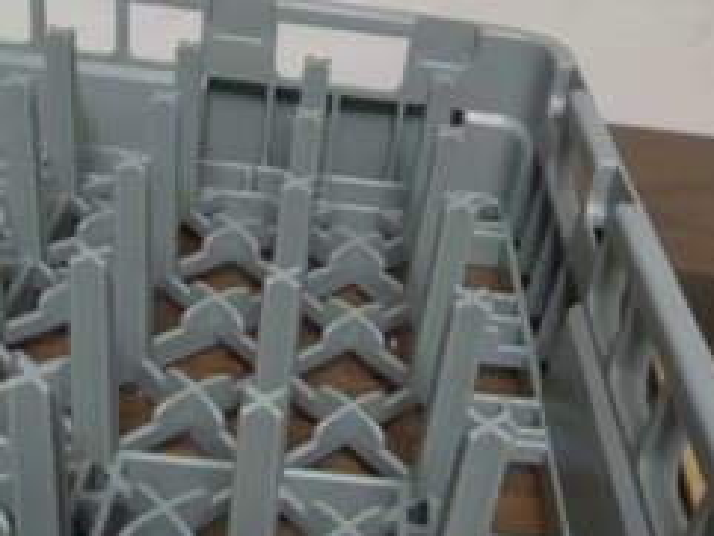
**Question:** How much farther off is the point at (460, 13) than the point at (519, 108)?
A. 0.71m B. 0.23m C. 0.13m D. 0.40m
**Answer:** C.

**Question:** How much farther off is the point at (611, 155) than the point at (674, 339)?
A. 0.40m B. 0.09m C. 0.19m D. 0.04m
**Answer:** B.

**Question:** How much farther off is the point at (570, 276) than the point at (22, 507)?
A. 0.12m B. 0.25m
**Answer:** A.

**Question:** Has the point at (306, 451) got more than 0.2m of space between it and the camera?
A. Yes B. No
**Answer:** A.

**Question:** Estimate how far the point at (519, 108) lies from the point at (306, 451) in the physical scene.
A. 0.21m B. 1.46m C. 0.40m D. 0.76m
**Answer:** A.

**Question:** If you stretched a string from the point at (460, 13) straight to the point at (674, 339), how long would it be?
A. 1.45m B. 0.73m C. 0.37m
**Answer:** C.

**Question:** distance from the point at (570, 276) to the point at (22, 507)?
A. 0.21m B. 1.67m C. 0.41m D. 0.83m
**Answer:** A.

